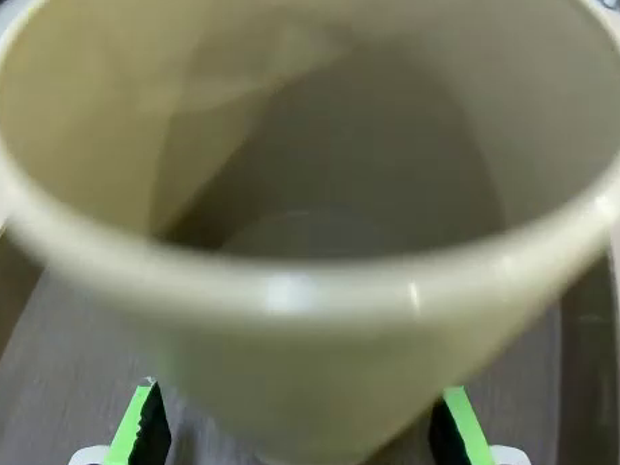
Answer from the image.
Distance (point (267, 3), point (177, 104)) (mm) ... 30
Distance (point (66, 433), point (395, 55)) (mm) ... 187
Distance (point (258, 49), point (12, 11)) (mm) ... 3047
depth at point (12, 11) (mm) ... 2280
